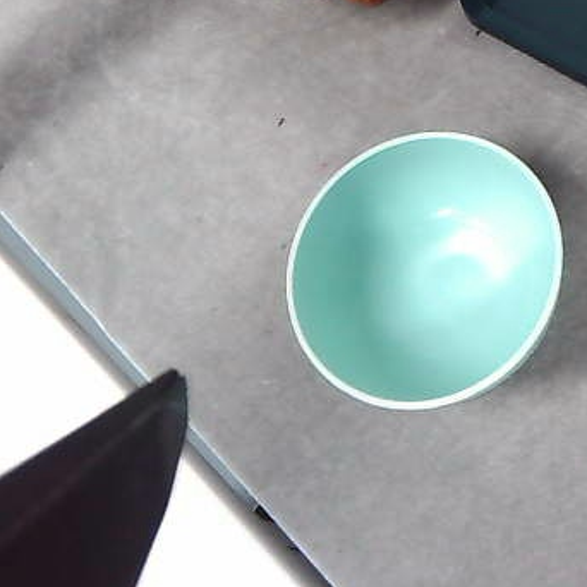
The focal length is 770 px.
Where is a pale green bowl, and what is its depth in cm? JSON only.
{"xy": [426, 260], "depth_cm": 36.6}
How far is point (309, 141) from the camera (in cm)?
43.1
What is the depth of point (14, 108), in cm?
52.7
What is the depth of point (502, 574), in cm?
31.5
